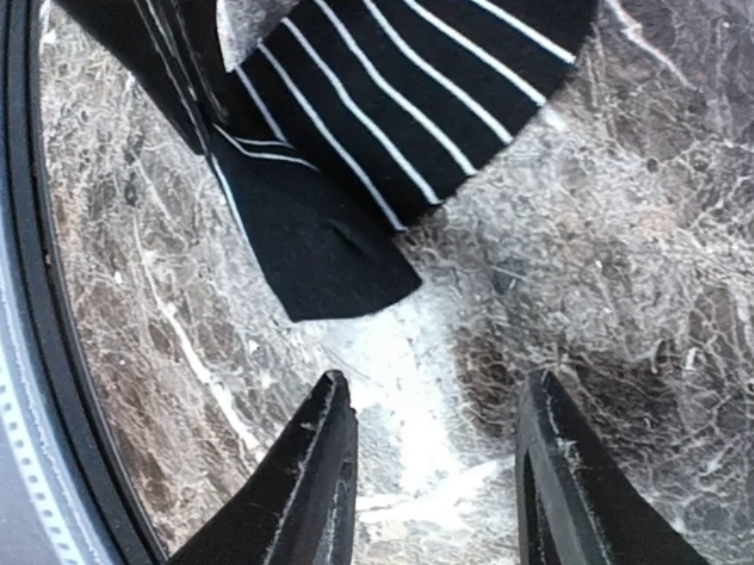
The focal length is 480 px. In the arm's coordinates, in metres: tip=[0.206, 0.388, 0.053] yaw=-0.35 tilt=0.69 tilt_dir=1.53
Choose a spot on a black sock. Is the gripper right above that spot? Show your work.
Black sock: pixel (408, 76)
Where the gripper would land: (480, 353)
Offset right in the picture ≈ -0.018 m
Offset up in the picture ≈ 0.073 m
Picture right, in the arm's axes = (cos(yaw), sin(yaw)) = (cos(-0.35), sin(-0.35)) = (0.939, -0.343)
Picture up, in the arm's axes = (-sin(yaw), cos(yaw)) = (0.343, 0.939)
Move = offset right * picture right + offset up * picture up = -0.018 * (0.939, -0.343) + 0.073 * (0.343, 0.939) = (0.008, 0.075) m
Target = tip + move = (0.206, 0.388) + (0.008, 0.075) = (0.214, 0.463) m
Length of the move = sqrt(0.008^2 + 0.075^2) = 0.075 m
Lined up (within 0.02 m)? 0.075 >= 0.02, so no
